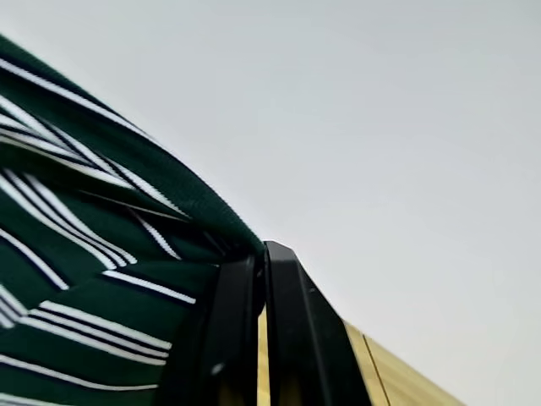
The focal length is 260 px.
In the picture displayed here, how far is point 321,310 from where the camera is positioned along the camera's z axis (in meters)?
0.065

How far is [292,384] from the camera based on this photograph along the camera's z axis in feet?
0.176

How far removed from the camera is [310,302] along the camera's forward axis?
0.215ft

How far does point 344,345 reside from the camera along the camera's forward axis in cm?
5.9

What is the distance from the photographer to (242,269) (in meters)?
0.075

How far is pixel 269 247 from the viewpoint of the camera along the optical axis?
0.280ft

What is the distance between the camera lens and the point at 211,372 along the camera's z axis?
53mm

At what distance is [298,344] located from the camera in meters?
0.058
